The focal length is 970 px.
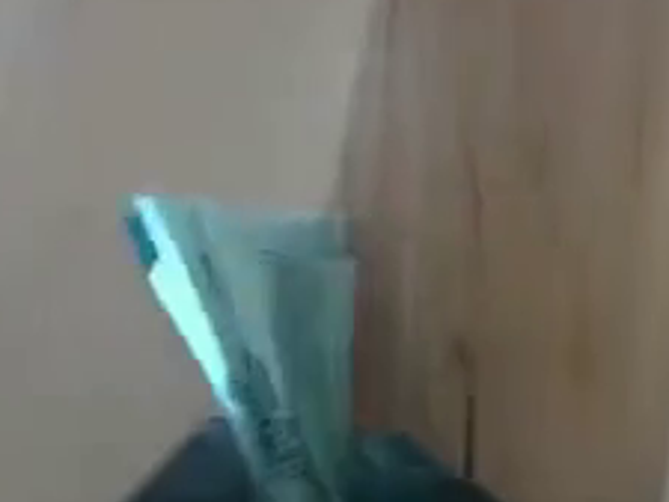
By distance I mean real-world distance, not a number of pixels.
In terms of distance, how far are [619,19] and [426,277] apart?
0.040m

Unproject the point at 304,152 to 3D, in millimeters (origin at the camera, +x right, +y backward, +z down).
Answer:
(-4, -116, -12)

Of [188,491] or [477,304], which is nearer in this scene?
[188,491]

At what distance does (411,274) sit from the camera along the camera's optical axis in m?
0.115

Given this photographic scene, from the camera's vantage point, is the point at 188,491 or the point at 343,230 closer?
the point at 188,491

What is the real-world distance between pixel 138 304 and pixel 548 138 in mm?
53

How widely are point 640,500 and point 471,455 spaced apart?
0.020 metres

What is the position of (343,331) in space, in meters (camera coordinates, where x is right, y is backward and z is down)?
(0.001, -0.111, 0.009)

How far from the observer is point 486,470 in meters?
0.112

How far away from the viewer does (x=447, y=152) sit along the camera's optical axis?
0.118 metres

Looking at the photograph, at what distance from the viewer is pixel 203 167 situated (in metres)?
0.114

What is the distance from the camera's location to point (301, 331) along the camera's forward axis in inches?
4.13

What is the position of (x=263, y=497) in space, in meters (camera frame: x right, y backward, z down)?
(-0.007, -0.093, 0.024)

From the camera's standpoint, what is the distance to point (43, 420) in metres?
0.107

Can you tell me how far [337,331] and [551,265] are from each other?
0.088ft

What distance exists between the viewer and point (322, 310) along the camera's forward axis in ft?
0.356

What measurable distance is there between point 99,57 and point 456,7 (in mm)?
44

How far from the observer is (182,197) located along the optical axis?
4.47 inches

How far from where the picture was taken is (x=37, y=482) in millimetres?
106

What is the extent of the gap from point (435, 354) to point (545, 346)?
0.042ft

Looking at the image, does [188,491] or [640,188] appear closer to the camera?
[188,491]
